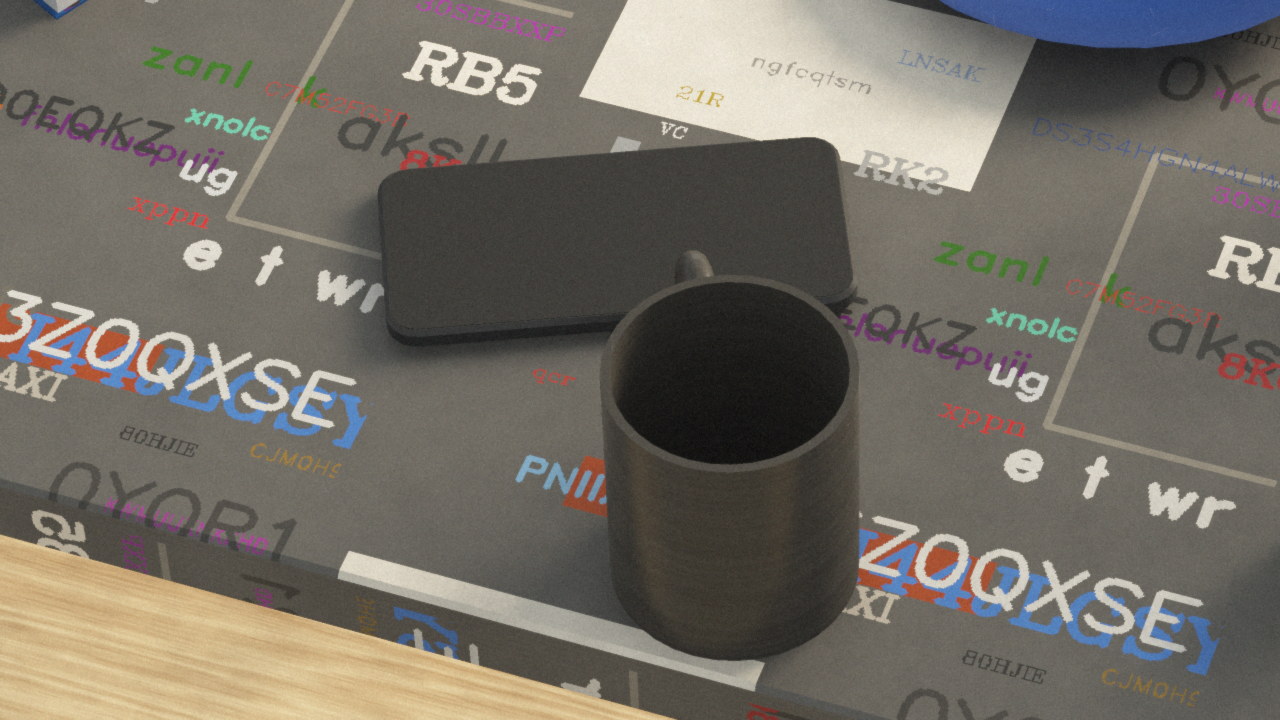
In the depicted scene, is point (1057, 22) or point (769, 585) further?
point (1057, 22)

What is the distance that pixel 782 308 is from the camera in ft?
5.415

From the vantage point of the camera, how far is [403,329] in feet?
5.749

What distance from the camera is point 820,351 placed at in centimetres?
165.2

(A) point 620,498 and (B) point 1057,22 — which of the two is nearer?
(A) point 620,498

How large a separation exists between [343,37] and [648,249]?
153mm

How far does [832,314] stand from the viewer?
1637 mm

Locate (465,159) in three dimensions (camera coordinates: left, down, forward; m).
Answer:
(0.060, -0.068, 1.812)

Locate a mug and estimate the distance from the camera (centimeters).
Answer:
(731, 405), 169.2 centimeters

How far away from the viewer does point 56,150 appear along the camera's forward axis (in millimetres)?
1821

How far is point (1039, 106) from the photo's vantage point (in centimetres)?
182.0

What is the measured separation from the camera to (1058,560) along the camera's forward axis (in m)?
1.690

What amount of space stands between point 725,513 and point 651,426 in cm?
7.9

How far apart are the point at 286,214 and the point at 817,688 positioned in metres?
0.270

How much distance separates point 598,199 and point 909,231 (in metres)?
0.105

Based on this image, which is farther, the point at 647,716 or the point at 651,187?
the point at 647,716

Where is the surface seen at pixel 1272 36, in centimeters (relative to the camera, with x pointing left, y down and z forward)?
(-21.9, -11.2, 183.8)

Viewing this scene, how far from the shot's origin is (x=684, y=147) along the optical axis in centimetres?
180.1
